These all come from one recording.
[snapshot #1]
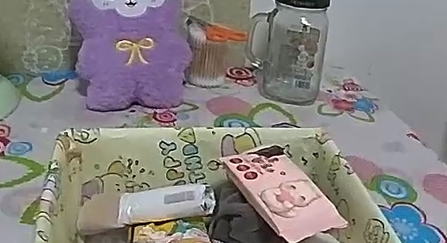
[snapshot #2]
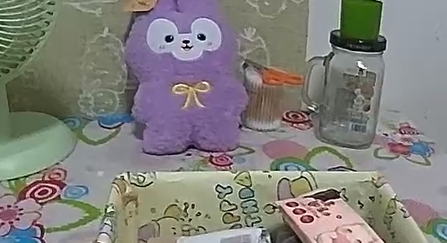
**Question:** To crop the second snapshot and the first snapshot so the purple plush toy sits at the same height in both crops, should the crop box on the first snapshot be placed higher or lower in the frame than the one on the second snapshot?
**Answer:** Higher

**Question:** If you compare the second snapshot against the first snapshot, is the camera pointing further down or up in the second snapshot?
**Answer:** Up

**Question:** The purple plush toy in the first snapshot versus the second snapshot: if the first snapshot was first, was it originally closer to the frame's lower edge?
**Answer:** No

